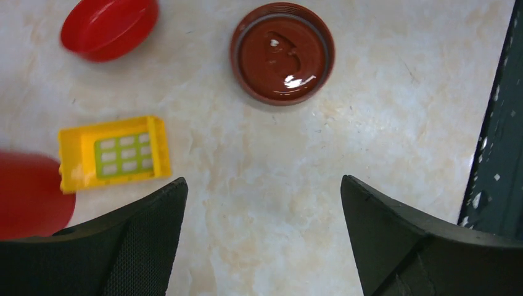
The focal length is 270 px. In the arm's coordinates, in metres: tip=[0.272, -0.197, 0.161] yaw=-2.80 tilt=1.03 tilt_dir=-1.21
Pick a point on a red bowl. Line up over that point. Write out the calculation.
Red bowl: at (108, 26)
Spot straight below the gripper: (270, 187)
Offset right in the picture: about -0.188 m
Offset up in the picture: about 0.182 m
Picture right, in the arm's axes = (cos(yaw), sin(yaw)) = (cos(-2.80), sin(-2.80)) = (-0.942, -0.335)
Picture up, in the arm's axes = (-sin(yaw), cos(yaw)) = (0.335, -0.942)
Move = offset right * picture right + offset up * picture up = -0.188 * (-0.942, -0.335) + 0.182 * (0.335, -0.942) = (0.238, -0.108) m
New position = tip + move = (0.272, -0.197) + (0.238, -0.108) = (0.510, -0.305) m
Length of the move = sqrt(0.238^2 + (-0.108)^2) = 0.261 m
Already lined up (within 0.02 m)? 0.261 >= 0.02, so no
